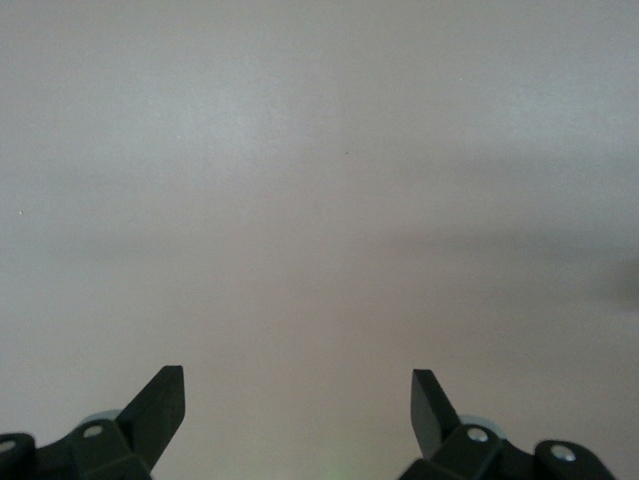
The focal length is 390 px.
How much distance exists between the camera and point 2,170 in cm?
57.6

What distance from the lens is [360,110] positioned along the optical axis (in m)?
0.510

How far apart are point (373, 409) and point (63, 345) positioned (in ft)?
1.742

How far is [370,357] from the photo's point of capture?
60.3 centimetres

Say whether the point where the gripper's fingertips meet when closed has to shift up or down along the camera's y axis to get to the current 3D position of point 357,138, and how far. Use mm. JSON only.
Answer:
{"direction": "up", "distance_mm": 204}

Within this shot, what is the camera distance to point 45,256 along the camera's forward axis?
60.8 centimetres

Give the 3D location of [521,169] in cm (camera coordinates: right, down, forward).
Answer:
(26.5, -9.9, 51.1)

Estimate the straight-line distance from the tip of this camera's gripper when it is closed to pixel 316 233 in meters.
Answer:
0.402

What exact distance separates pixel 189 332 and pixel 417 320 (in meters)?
0.360

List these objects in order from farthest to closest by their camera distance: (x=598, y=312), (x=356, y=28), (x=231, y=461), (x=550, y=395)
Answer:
(x=231, y=461)
(x=550, y=395)
(x=598, y=312)
(x=356, y=28)

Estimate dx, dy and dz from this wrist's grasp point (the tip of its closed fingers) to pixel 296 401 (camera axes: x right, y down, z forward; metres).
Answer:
(-0.033, 0.196, 0.471)

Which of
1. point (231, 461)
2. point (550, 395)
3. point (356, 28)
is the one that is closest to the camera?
point (356, 28)

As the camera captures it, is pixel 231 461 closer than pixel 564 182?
No

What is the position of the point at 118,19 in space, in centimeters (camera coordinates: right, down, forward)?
(-27.0, -29.7, 50.6)

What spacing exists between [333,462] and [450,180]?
50.5 centimetres

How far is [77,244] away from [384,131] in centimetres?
49.5

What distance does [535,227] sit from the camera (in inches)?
20.83

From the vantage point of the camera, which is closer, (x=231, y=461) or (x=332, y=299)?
(x=332, y=299)

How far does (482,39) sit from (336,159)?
0.232 meters

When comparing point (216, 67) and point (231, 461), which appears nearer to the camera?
point (216, 67)

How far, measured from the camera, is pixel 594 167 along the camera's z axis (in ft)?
1.649

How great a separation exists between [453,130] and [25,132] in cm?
60.6

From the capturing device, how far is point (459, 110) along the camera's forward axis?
0.499m

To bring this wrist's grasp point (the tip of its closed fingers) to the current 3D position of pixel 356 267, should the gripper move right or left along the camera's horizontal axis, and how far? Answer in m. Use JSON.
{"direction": "right", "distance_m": 0.060}

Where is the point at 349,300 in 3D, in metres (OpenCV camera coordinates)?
(0.041, 0.084, 0.581)

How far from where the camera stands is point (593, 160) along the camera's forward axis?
19.71 inches

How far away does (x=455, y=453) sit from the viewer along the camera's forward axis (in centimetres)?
9.7
